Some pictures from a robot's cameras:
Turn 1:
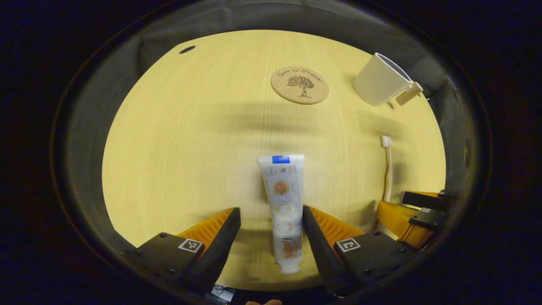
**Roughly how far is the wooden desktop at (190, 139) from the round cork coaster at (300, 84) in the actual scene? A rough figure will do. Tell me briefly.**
It's about 21cm.

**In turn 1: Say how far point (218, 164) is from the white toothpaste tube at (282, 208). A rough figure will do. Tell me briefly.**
About 10cm.

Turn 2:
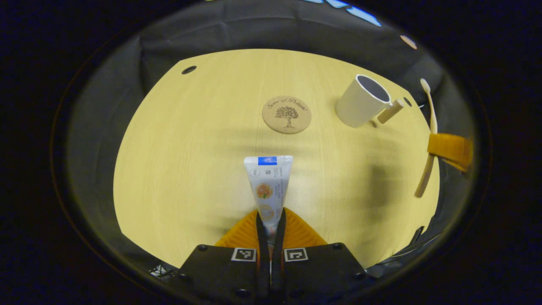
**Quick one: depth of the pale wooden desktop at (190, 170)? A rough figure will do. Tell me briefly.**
Close to 23cm.

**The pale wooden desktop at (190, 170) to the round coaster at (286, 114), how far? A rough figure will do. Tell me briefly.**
Around 24cm.

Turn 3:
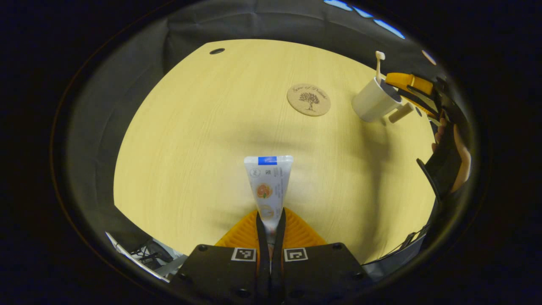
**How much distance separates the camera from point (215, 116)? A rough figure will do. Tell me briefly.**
21cm, roughly.

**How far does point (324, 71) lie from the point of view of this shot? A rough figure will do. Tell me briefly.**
Maybe 27cm.

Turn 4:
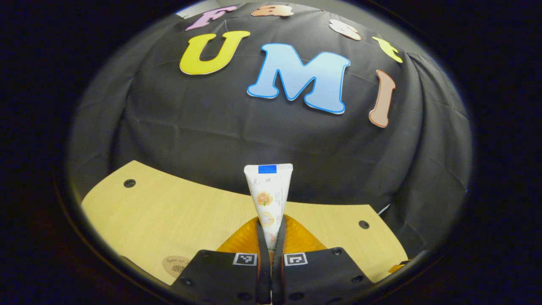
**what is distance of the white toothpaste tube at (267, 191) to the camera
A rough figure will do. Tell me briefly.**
Estimated at 10cm.

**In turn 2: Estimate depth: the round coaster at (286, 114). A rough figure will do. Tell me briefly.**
Somewhere near 28cm.

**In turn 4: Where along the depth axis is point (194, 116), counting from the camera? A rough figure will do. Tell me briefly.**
I'd say 53cm.

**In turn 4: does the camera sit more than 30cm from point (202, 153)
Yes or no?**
Yes

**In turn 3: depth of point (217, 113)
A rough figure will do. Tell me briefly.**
The camera is 21cm from point (217, 113).

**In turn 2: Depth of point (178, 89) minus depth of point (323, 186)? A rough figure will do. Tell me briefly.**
7cm behind.

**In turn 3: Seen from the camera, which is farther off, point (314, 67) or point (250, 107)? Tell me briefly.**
That's point (314, 67).

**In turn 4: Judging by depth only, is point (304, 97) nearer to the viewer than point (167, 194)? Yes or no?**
No

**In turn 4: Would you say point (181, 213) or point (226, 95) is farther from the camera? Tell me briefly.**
I'd go with point (226, 95).

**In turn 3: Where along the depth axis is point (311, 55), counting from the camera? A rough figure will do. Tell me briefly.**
Approximately 29cm.

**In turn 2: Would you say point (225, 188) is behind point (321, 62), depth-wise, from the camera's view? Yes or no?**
No

